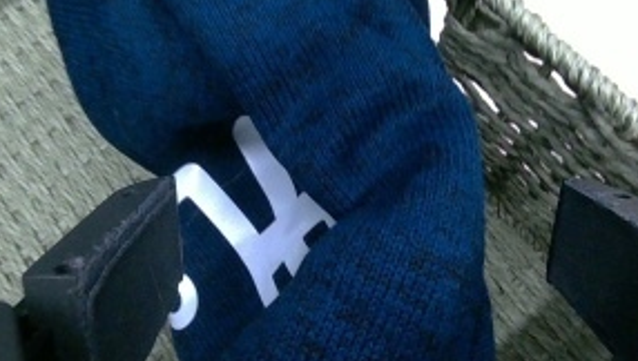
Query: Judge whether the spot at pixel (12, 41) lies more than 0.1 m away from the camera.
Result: Yes.
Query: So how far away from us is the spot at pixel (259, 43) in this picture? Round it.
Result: 0.12 m.
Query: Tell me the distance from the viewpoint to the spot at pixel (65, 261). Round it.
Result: 0.07 m.
